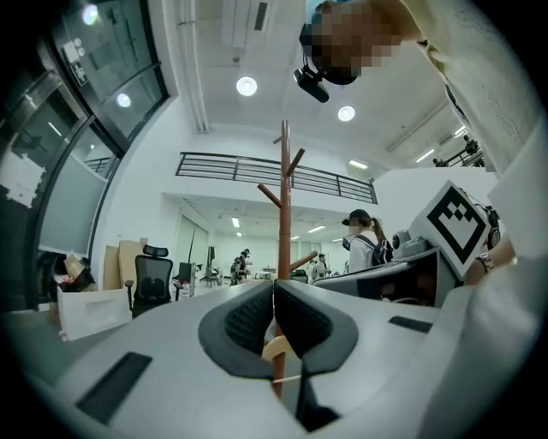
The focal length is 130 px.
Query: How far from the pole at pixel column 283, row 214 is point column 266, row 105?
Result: 4.89 m
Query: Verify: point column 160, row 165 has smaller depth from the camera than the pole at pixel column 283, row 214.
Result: No
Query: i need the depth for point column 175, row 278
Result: 3.49 m
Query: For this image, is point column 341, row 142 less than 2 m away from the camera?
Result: No
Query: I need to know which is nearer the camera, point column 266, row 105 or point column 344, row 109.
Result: Point column 344, row 109
